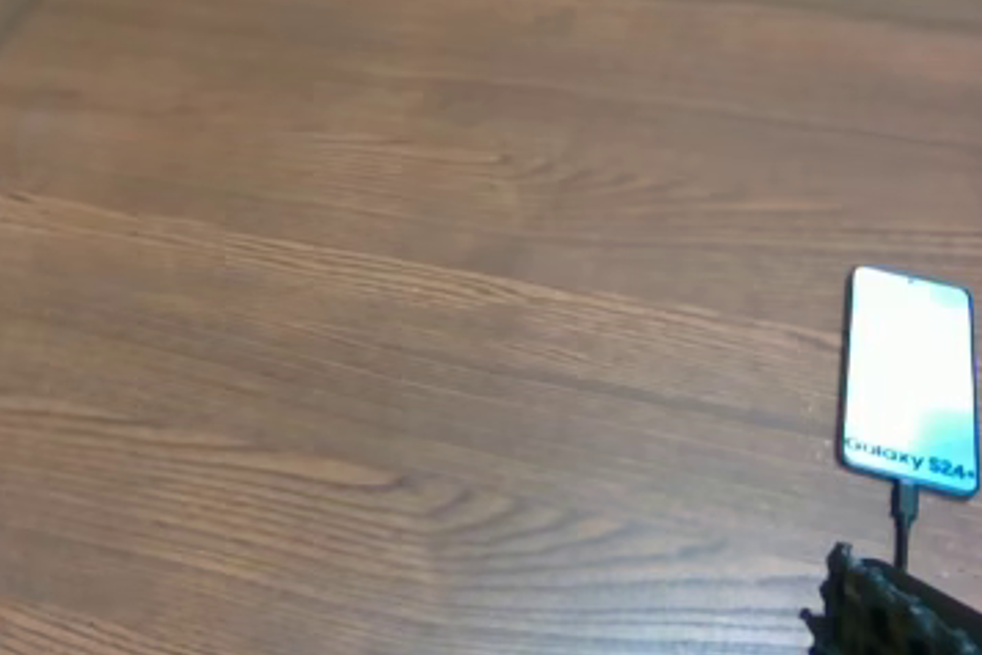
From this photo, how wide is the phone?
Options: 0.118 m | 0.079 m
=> 0.079 m
